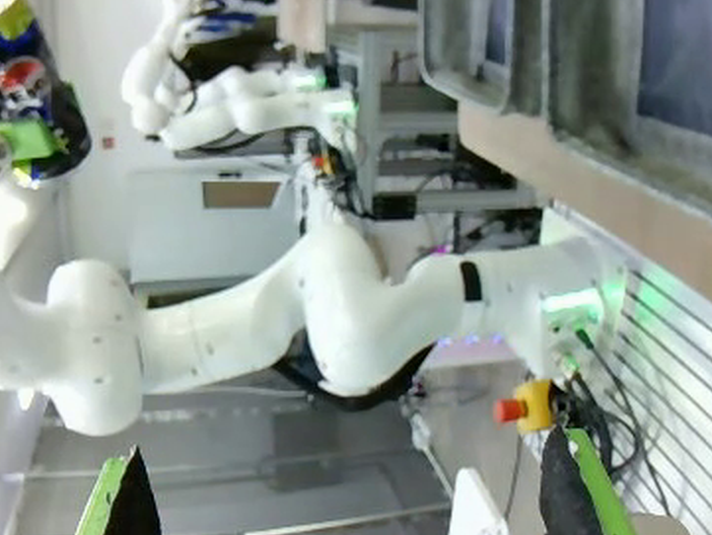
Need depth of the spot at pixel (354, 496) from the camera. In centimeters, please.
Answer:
410.6 cm
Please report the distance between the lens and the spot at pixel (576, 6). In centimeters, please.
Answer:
57.9 cm
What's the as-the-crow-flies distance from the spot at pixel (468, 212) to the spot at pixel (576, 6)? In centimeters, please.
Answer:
203.2 cm
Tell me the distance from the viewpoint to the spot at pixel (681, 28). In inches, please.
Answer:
20.2 in
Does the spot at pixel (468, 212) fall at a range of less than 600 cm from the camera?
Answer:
yes
